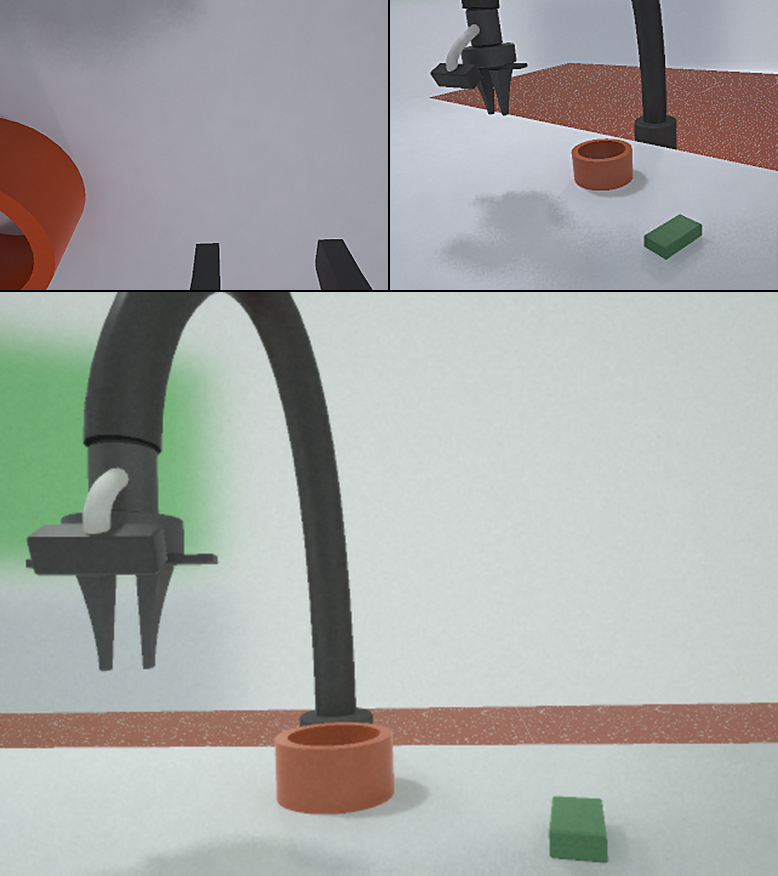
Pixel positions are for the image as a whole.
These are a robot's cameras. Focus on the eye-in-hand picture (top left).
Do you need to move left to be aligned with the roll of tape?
Yes
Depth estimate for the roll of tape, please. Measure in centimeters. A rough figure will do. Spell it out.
Seventeen centimetres
